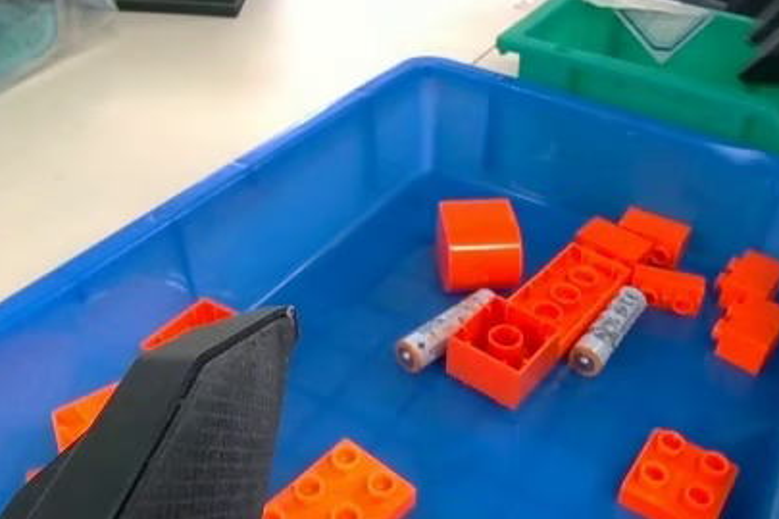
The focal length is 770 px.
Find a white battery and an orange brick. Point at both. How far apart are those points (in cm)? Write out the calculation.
White battery: at (426, 341), depth: about 26.8 cm
Orange brick: at (678, 483), depth: about 23.4 cm
Difference in the image plane: about 9.0 cm
Depth difference = 26.8 - 23.4 = 3.4 cm
Straight-line distance = sqrt(difference in the image plane^2 + depth difference^2) = sqrt(9.0^2 + 3.4^2) = 9.6 cm
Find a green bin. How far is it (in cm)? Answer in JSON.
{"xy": [751, 114], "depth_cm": 32.7}
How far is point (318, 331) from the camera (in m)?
0.284
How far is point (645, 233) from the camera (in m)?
0.332
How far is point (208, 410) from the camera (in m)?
0.074
